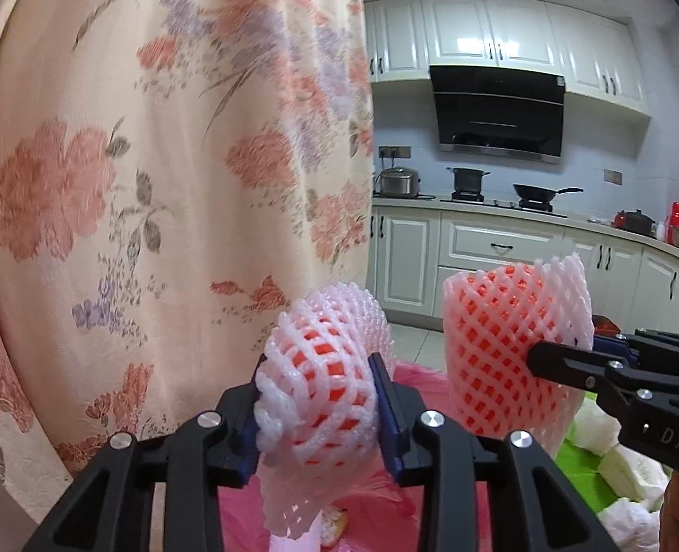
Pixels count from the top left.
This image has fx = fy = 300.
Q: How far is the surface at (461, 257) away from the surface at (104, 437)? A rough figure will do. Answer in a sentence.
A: The distance separating the surface at (461, 257) and the surface at (104, 437) is roughly 174 centimeters.
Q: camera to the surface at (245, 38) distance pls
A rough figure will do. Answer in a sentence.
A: From the look of it, the surface at (245, 38) is 26 centimeters from the camera.
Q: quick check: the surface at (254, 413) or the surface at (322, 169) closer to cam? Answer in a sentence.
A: When the surface at (254, 413) and the surface at (322, 169) are compared by distance to the camera, the closer is the surface at (254, 413).
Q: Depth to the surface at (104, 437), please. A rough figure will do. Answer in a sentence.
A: The surface at (104, 437) lies at roughly 15 centimeters from the camera.
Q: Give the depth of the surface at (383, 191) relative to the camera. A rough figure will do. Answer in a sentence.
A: In this image, the depth of the surface at (383, 191) is roughly 195 centimeters.
